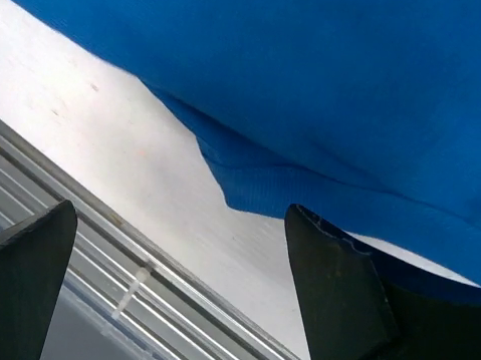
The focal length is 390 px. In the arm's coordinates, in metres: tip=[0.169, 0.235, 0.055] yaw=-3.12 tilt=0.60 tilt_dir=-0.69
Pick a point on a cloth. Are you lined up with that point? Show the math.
Cloth: at (334, 60)
Spot straight below the gripper: (227, 163)
Error right in the picture ≈ 0.040 m
Error up in the picture ≈ 0.054 m
Picture right, in the arm's axes = (cos(yaw), sin(yaw)) = (cos(-3.12), sin(-3.12)) = (-1.000, -0.022)
Picture up, in the arm's axes = (-sin(yaw), cos(yaw)) = (0.022, -1.000)
Move = error right * picture right + error up * picture up = 0.040 * (-1.000, -0.022) + 0.054 * (0.022, -1.000) = (-0.039, -0.055) m
Target = tip + move = (0.169, 0.235) + (-0.039, -0.055) = (0.130, 0.180) m
Length of the move = sqrt((-0.039)^2 + (-0.055)^2) = 0.067 m
Lined up (within 0.02 m)? 0.067 >= 0.02, so no
